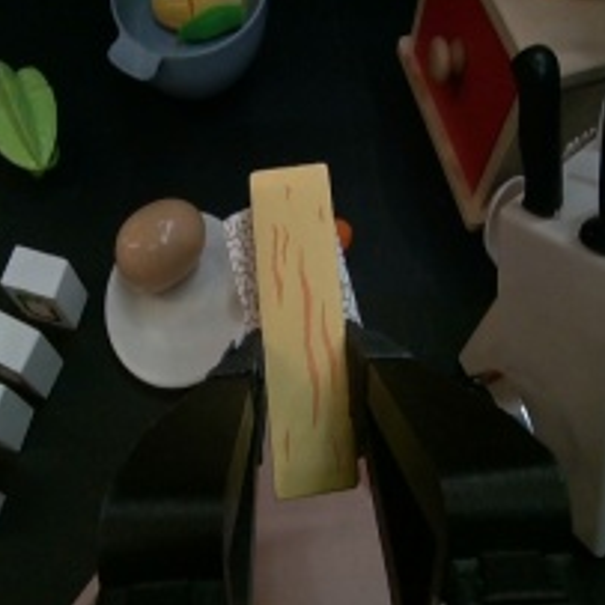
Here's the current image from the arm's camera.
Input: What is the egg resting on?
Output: A white plate
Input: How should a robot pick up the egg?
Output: Grip it gently around its sides, because it is smooth and could slip or crack.
Input: How much farther away does pixel <269, 138> sit than pixel <192, 296> (millimetres)? Reply in plain English.
Output: Roughly 63 millimetres farther from the camera.
Input: Is it the white knife block at <585, 335> or the grey-blue bowl at <195, 7> that's closer to the camera? Reply in plain English.
Output: The white knife block is nearer.
Input: Okay, pixel <463, 70> versus the brown egg at <162, 239>: which one's closer to the camera? Reply in plain English.
Output: That's the brown egg at <162, 239>.
Input: Which lies at a shorter distance from the camera: pixel <162, 150> or the small white plate at <141, 341>? Reply in plain English.
Output: The small white plate at <141, 341>, it seems.
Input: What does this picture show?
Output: A black gripper holds a yellow block with orange streaks above a dark surface with an egg, a plate, a bowl, white cubes and a knife block.
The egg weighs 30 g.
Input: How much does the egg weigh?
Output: 30 g
